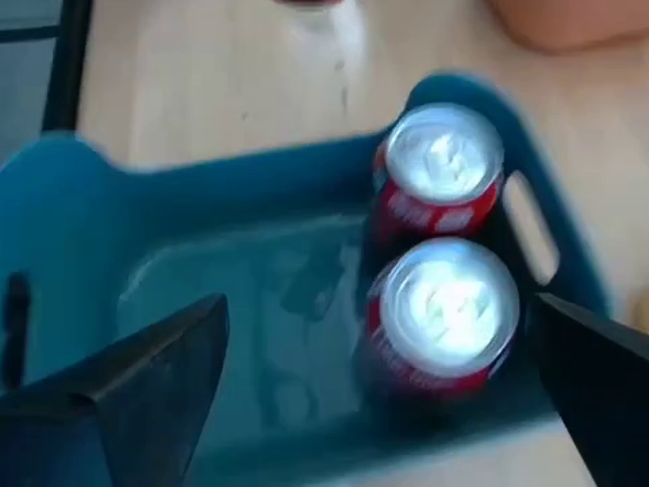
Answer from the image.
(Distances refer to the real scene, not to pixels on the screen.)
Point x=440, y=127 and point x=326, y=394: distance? 17.6 centimeters
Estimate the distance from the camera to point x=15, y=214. 22.4 centimeters
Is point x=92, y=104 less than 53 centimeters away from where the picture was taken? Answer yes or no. yes
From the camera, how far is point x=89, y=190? 25.9 centimeters
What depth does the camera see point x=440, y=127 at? 21.4 centimeters
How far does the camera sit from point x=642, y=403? 7.1 centimeters
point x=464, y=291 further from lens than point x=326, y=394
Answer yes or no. no
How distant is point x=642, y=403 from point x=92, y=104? 43.6 centimeters
